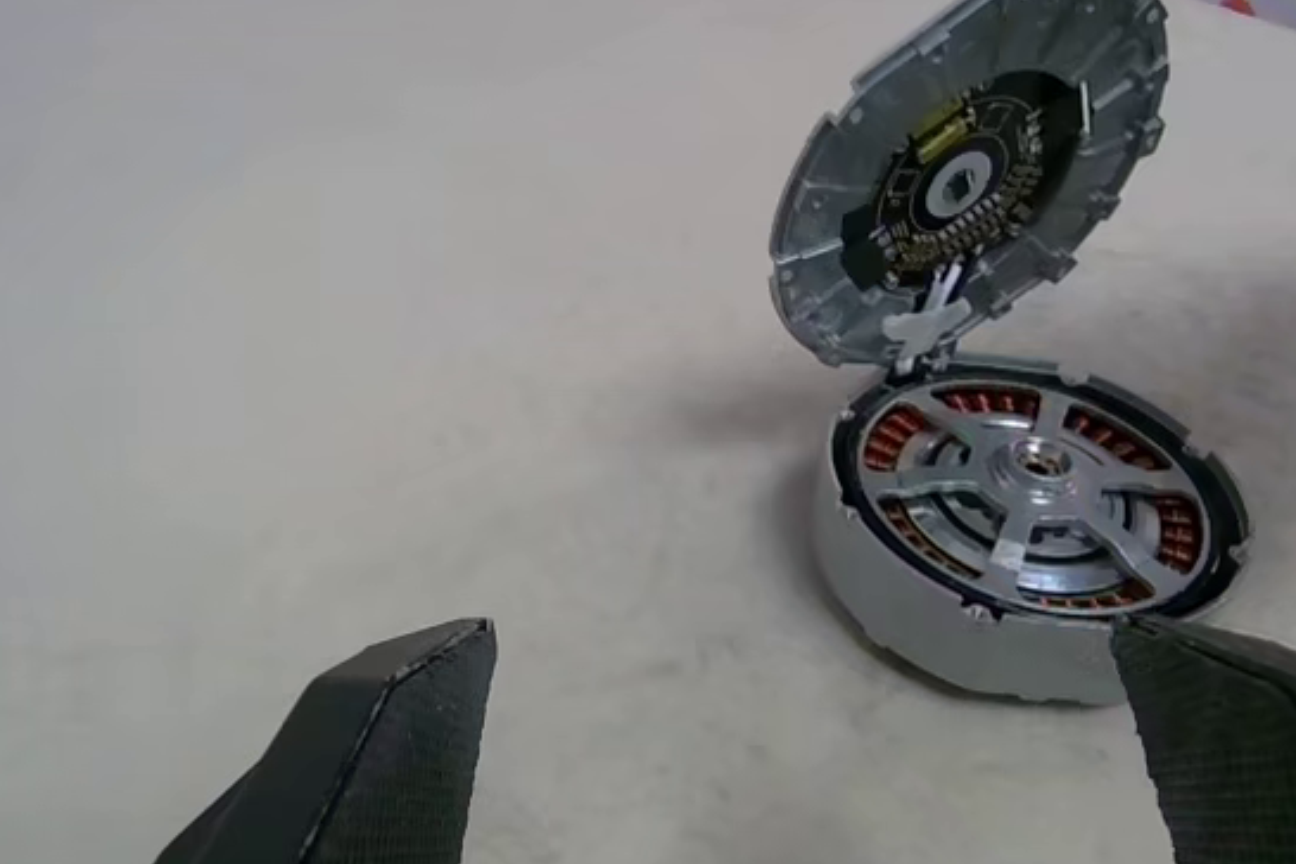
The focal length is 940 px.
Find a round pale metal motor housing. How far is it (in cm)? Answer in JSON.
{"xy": [1009, 506], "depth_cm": 17.3}
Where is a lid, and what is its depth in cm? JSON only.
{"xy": [976, 155], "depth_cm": 16.2}
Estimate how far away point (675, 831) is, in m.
0.16
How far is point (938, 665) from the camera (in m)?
0.17
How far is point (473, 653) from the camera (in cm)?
9.7
